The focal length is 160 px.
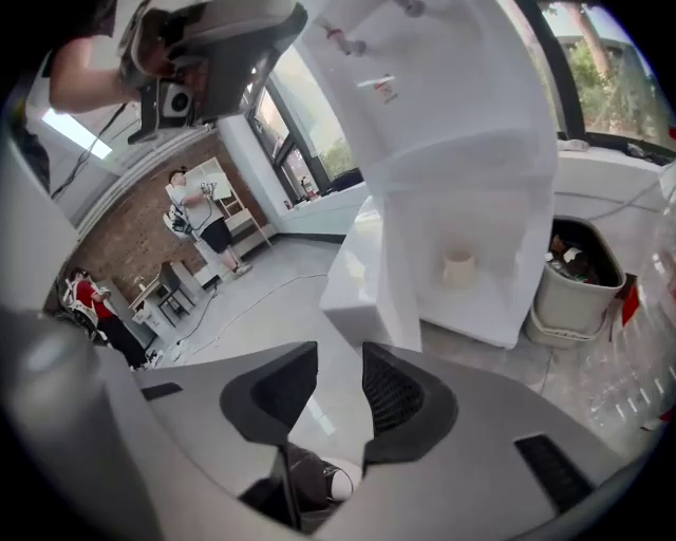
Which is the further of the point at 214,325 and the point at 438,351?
the point at 214,325

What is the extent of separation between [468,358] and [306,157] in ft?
5.803

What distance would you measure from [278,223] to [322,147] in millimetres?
1549

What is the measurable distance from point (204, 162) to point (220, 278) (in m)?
2.262

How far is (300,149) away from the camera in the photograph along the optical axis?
1306 mm

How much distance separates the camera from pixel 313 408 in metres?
0.380

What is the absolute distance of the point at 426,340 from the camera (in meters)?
0.401

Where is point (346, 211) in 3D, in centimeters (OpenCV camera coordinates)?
(4.1, -32.4, 90.5)

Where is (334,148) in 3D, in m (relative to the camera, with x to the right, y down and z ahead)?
(-0.047, -0.977, 1.140)

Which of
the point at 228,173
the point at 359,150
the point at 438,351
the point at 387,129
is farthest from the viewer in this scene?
the point at 228,173

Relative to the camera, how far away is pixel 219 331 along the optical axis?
1038 millimetres

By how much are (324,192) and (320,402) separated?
4.403 ft

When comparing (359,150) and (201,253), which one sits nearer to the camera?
(359,150)

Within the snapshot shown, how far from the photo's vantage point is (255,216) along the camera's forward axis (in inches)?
112.66

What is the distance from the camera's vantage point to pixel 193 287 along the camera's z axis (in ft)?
8.266

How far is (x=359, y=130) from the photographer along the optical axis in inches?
9.27

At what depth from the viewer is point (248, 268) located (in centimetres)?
201.2
